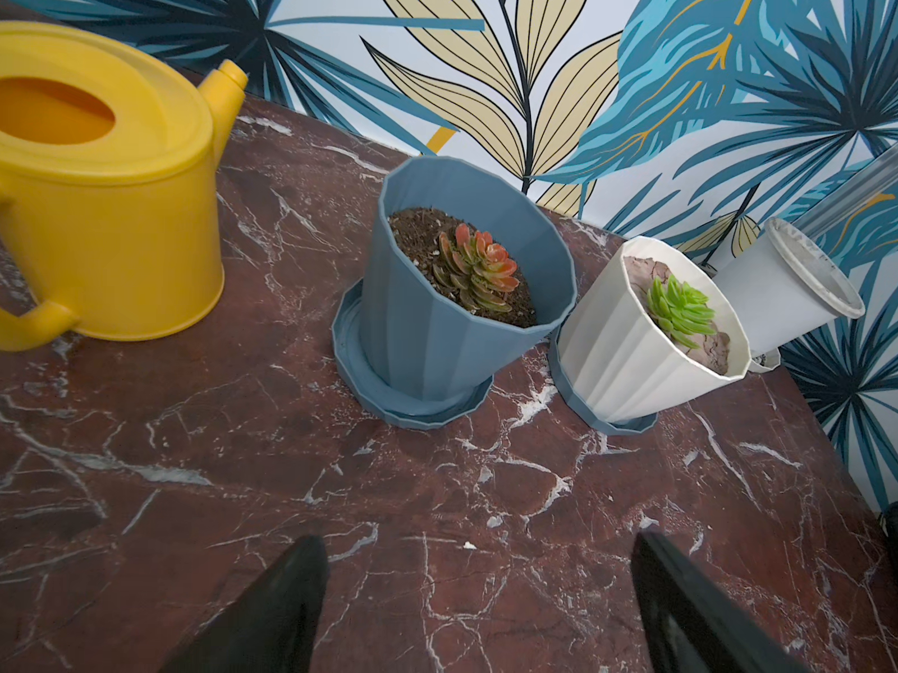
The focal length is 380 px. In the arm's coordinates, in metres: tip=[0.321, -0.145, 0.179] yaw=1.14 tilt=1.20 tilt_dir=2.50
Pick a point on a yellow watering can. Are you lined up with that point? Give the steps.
Yellow watering can: at (100, 199)
Going straight down, the gripper lands at: (336, 608)
Error right in the picture ≈ -0.148 m
Error up in the picture ≈ 0.121 m
Picture right, in the arm's axes = (cos(yaw), sin(yaw)) = (cos(1.14), sin(1.14)) = (0.418, 0.909)
Picture up, in the arm's axes = (-sin(yaw), cos(yaw)) = (-0.909, 0.418)
Move = error right × picture right + error up × picture up = -0.148 × (0.418, 0.909) + 0.121 × (-0.909, 0.418) = (-0.172, -0.084) m
New position = tip + move = (0.321, -0.145) + (-0.172, -0.084) = (0.149, -0.229) m
Distance to move = √((-0.172)² + (-0.084)²) = 0.191 m
Lined up (within 0.02 m)? 0.191 ≥ 0.02, so no
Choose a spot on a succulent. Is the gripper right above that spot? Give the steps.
Succulent: at (474, 267)
Going straight down, the gripper lands at: (336, 608)
Error right in the picture ≈ 0.025 m
Error up in the picture ≈ 0.163 m
Picture right, in the arm's axes = (cos(yaw), sin(yaw)) = (cos(1.14), sin(1.14)) = (0.418, 0.909)
Picture up, in the arm's axes = (-sin(yaw), cos(yaw)) = (-0.909, 0.418)
Move = error right × picture right + error up × picture up = 0.025 × (0.418, 0.909) + 0.163 × (-0.909, 0.418) = (-0.138, 0.091) m
New position = tip + move = (0.321, -0.145) + (-0.138, 0.091) = (0.183, -0.054) m
Distance to move = √((-0.138)² + 0.091²) = 0.165 m
Lined up (within 0.02 m)? 0.165 ≥ 0.02, so no
